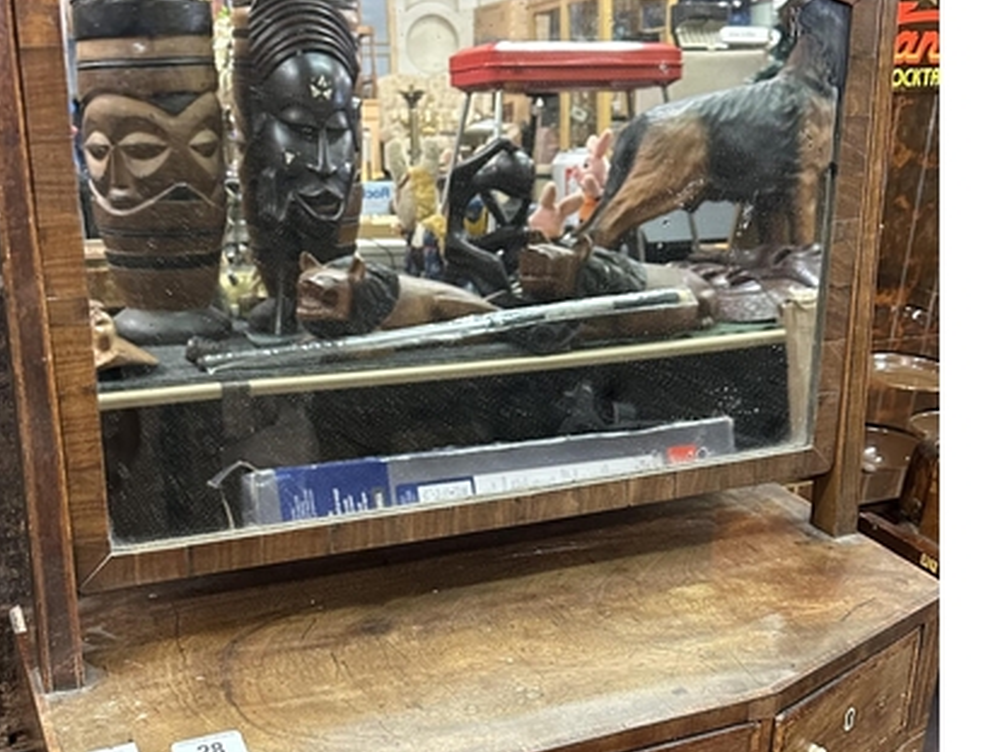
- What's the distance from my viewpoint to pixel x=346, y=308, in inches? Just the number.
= 38.5
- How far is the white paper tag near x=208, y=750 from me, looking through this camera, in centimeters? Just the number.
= 90.0
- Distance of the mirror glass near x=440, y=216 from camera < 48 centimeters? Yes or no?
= No.
